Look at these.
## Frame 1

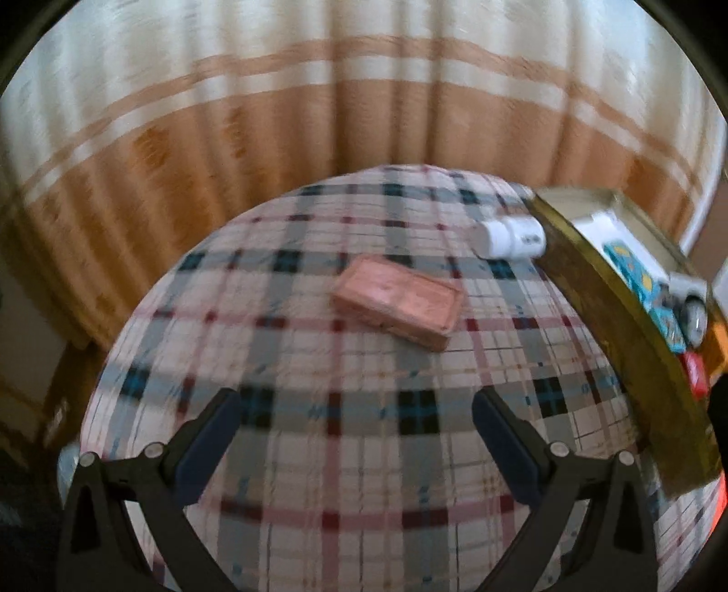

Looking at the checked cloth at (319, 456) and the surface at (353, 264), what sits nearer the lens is the checked cloth at (319, 456).
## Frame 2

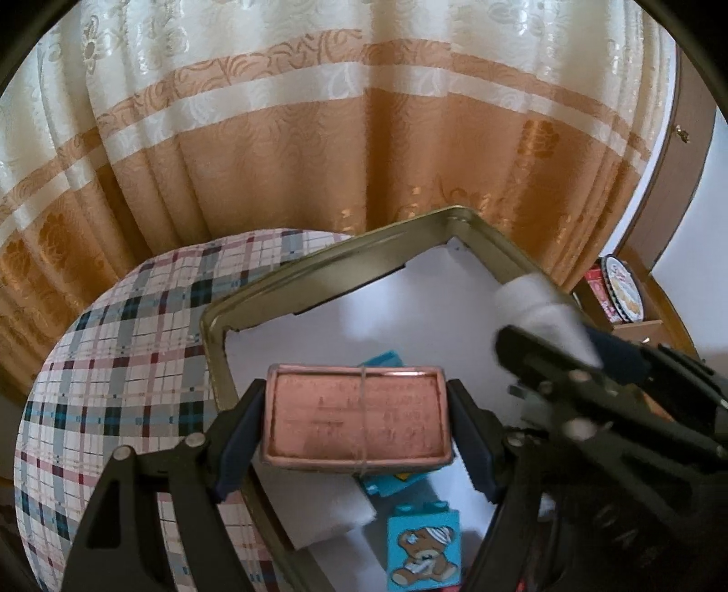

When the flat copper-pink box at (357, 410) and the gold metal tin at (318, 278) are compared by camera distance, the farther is the gold metal tin.
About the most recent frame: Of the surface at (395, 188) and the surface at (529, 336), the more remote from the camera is the surface at (395, 188).
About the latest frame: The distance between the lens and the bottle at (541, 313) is 0.10 meters.
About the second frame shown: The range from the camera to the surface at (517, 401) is 0.14 meters.
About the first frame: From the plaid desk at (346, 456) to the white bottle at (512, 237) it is 0.18 meters.
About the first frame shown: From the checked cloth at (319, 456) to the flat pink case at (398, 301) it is 0.09 meters.
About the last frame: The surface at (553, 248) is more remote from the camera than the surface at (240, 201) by 0.16 meters.
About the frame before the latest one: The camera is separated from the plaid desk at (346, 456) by 0.12 meters.
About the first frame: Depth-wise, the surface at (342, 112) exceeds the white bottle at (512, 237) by 0.13 meters.
